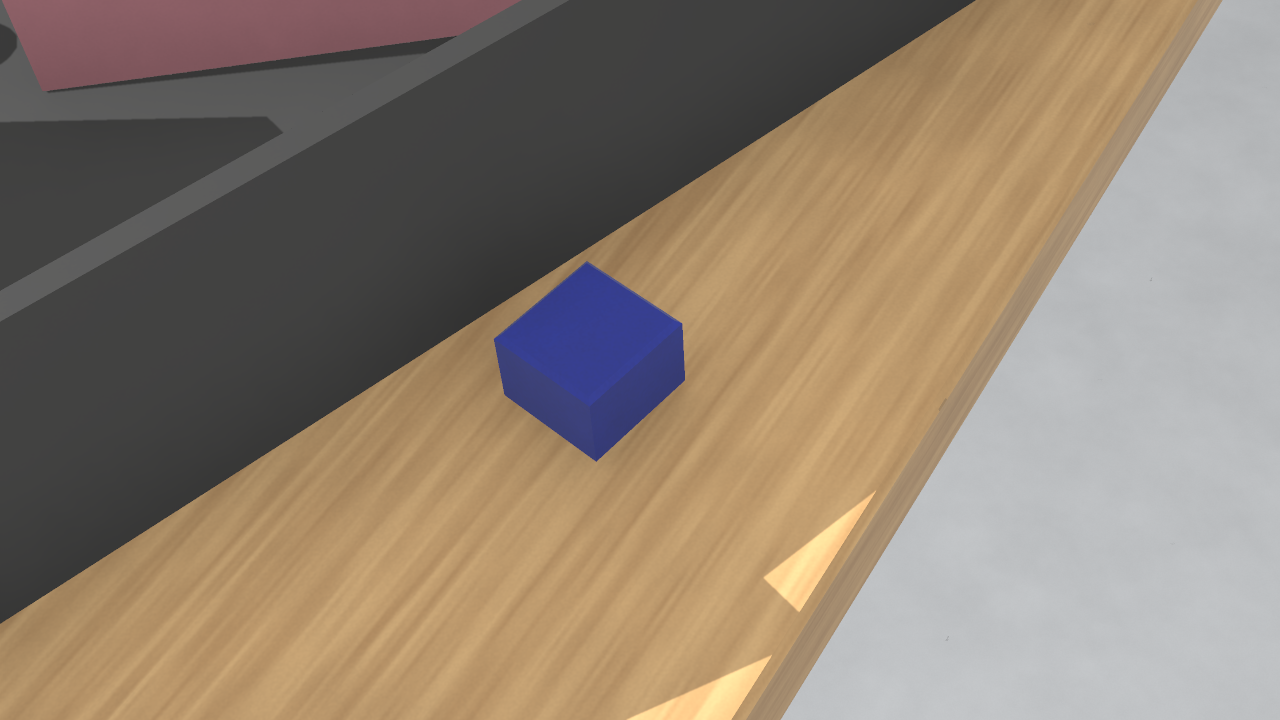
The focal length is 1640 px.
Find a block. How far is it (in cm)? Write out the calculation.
Position in the image: (591, 359)
Edge pixels: (530, 413), (651, 303)
Span in pixels = √((651 − 530)² + (413 − 303)²) = 164 px
True span ≈ 3.7 cm
Distance = focal length × true span ÷ span in pixels = 1640 × 3.7 ÷ 164 = 37.0 cm
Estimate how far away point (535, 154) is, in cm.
36.6
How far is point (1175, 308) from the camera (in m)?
1.164
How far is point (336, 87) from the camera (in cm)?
43.8
